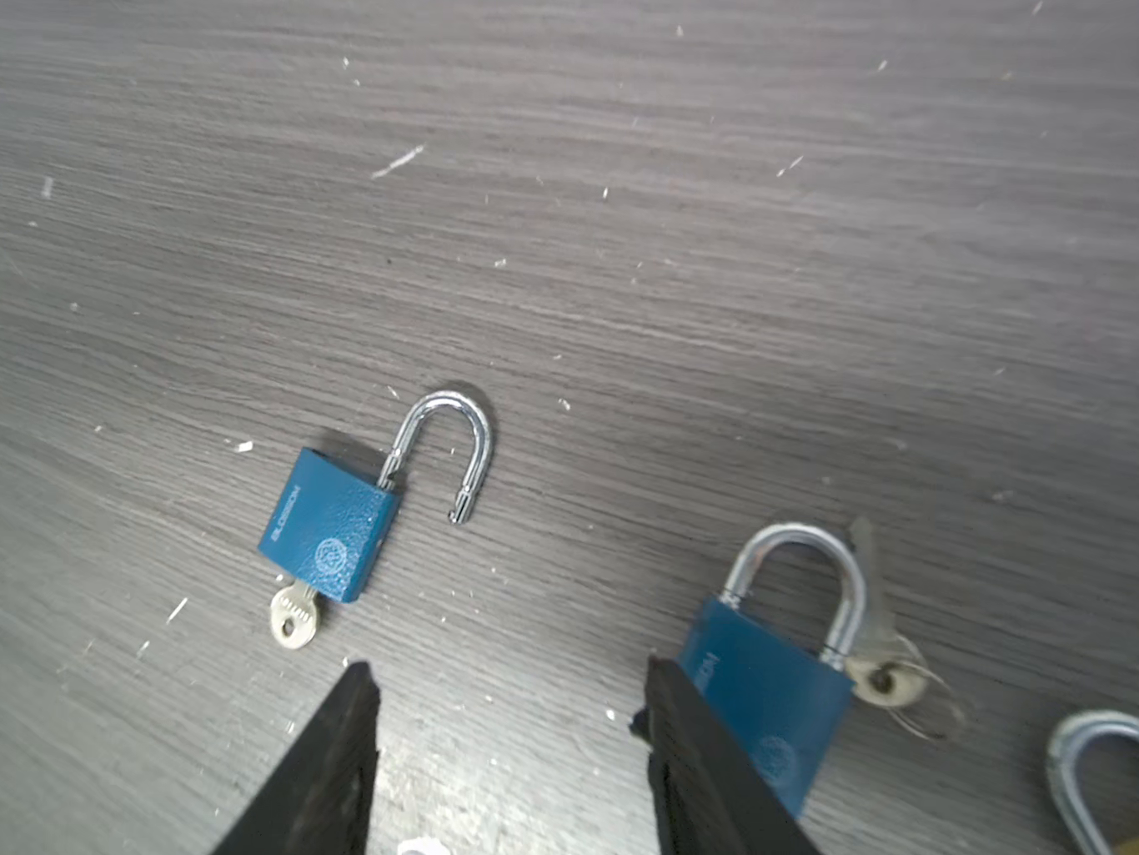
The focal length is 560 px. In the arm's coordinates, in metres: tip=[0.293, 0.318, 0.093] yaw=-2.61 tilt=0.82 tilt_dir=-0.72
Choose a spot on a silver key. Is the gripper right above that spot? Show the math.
Silver key: pixel (296, 608)
Going straight down, the gripper lands at: (590, 631)
Offset right in the picture ~ -0.093 m
Offset up in the picture ~ 0.006 m
Picture right, in the arm's axes = (cos(yaw), sin(yaw)) = (cos(-2.61), sin(-2.61)) = (-0.862, -0.507)
Picture up, in the arm's axes = (-sin(yaw), cos(yaw)) = (0.507, -0.862)
Move = offset right * picture right + offset up * picture up = -0.093 * (-0.862, -0.507) + 0.006 * (0.507, -0.862) = (0.083, 0.042) m
New position = tip + move = (0.293, 0.318) + (0.083, 0.042) = (0.376, 0.360) m
Distance to move = sqrt(0.083**2 + 0.042**2) = 0.093 m
Lined up (within 0.02 m)? 0.093 >= 0.02, so no
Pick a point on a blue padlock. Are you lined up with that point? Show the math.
Blue padlock: pixel (335, 511)
Going straight down, the gripper lands at: (590, 631)
Offset right in the picture ~ -0.077 m
Offset up in the picture ~ 0.033 m
Picture right, in the arm's axes = (cos(yaw), sin(yaw)) = (cos(-2.61), sin(-2.61)) = (-0.862, -0.507)
Picture up, in the arm's axes = (-sin(yaw), cos(yaw)) = (0.507, -0.862)
Move = offset right * picture right + offset up * picture up = -0.077 * (-0.862, -0.507) + 0.033 * (0.507, -0.862) = (0.083, 0.011) m
New position = tip + move = (0.293, 0.318) + (0.083, 0.011) = (0.376, 0.329) m
Distance to move = sqrt(0.083**2 + 0.011**2) = 0.084 m
Lined up (within 0.02 m)? 0.084 >= 0.02, so no
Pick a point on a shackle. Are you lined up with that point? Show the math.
Shackle: pixel (1080, 726)
Going straight down, the gripper lands at: (590, 631)
Offset right in the picture ~ 0.113 m
Offset up in the picture ~ -0.017 m
Picture right, in the arm's axes = (cos(yaw), sin(yaw)) = (cos(-2.61), sin(-2.61)) = (-0.862, -0.507)
Picture up, in the arm's axes = (-sin(yaw), cos(yaw)) = (0.507, -0.862)
Move = offset right * picture right + offset up * picture up = 0.113 * (-0.862, -0.507) + (-0.017) * (0.507, -0.862) = (-0.106, -0.043) m
New position = tip + move = (0.293, 0.318) + (-0.106, -0.043) = (0.187, 0.275) m
Distance to move = sqrt((-0.106)**2 + (-0.043)**2) = 0.114 m
Lined up (within 0.02 m)? 0.114 >= 0.02, so no
